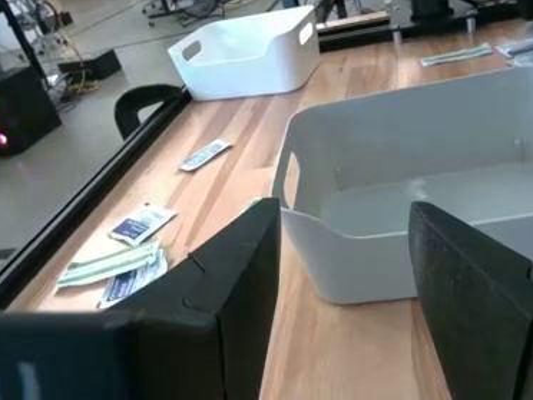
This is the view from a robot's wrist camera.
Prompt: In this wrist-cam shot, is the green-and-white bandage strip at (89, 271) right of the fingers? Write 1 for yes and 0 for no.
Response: 0

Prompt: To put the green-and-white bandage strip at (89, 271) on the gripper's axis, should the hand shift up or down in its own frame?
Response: down

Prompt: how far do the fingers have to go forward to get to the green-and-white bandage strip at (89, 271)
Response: 23.4 cm

